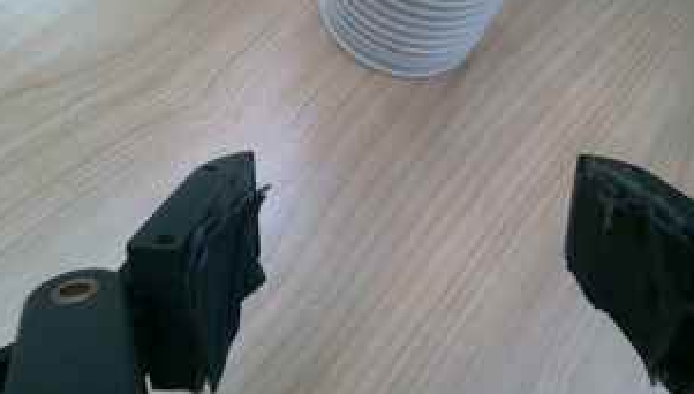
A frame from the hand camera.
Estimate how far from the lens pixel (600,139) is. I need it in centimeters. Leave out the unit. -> 21.2
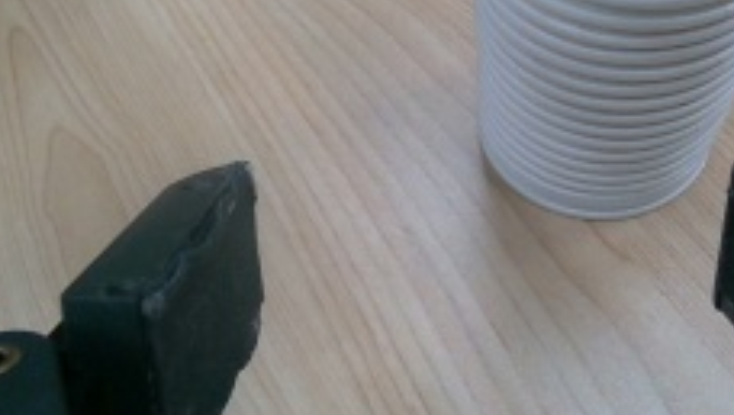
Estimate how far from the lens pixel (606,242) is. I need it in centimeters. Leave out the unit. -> 19.8
